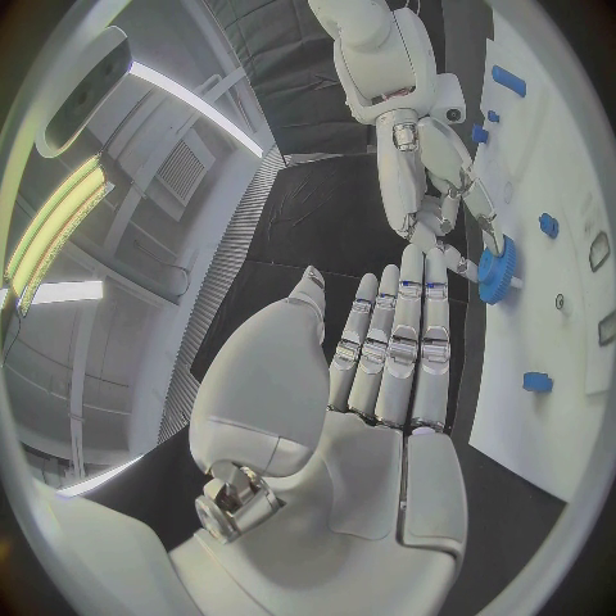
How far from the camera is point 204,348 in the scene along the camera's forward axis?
102.2 centimetres

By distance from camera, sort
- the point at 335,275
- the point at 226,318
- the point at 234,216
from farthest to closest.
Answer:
the point at 234,216 → the point at 226,318 → the point at 335,275

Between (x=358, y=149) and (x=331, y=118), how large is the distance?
0.258 meters

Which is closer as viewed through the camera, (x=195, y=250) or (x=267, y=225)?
(x=267, y=225)

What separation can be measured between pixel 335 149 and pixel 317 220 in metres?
0.561

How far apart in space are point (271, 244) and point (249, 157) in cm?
165.2

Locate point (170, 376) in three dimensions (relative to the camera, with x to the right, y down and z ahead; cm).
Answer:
(-132.1, 50.0, 126.3)

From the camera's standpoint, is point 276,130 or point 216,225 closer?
point 276,130

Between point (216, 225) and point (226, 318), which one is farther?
point (216, 225)

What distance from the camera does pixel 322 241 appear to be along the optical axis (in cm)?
91.0

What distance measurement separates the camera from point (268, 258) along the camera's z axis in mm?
1072

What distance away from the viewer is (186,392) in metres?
1.100

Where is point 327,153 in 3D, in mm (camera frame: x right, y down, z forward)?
(129, -964, 1123)

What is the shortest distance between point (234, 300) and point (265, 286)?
10.37 inches

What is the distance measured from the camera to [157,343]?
4.454 feet

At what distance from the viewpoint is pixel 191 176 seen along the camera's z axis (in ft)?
5.471

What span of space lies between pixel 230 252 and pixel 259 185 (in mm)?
679

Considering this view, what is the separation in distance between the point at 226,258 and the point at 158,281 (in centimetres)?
104.0

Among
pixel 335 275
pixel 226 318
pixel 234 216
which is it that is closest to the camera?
pixel 335 275

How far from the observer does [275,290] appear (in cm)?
96.8

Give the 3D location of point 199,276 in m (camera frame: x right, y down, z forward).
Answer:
(-1.118, -0.270, 1.518)

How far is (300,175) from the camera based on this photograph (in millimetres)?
1178

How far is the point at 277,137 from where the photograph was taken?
1140 mm
